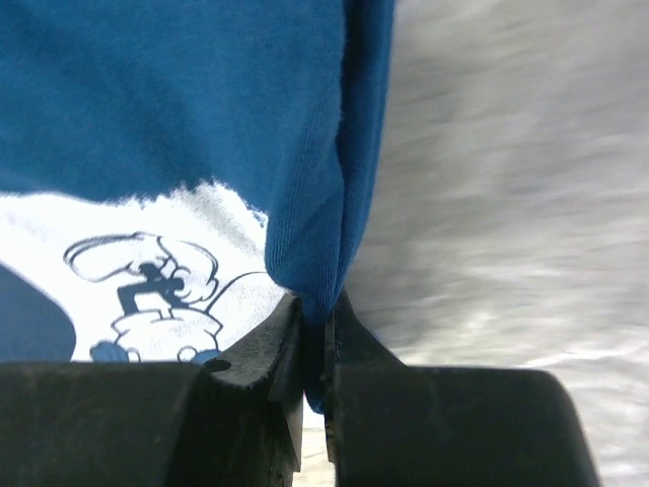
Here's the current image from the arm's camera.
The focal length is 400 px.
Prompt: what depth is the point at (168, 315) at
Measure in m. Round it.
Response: 0.19 m.

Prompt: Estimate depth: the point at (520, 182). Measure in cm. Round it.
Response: It's roughly 14 cm from the lens.

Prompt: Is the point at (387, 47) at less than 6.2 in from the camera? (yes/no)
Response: Yes

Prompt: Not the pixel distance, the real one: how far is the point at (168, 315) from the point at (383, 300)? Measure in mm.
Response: Approximately 103 mm.

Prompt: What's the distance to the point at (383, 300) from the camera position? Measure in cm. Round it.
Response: I'd say 18 cm.

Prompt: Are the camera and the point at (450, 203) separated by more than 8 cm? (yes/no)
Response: Yes

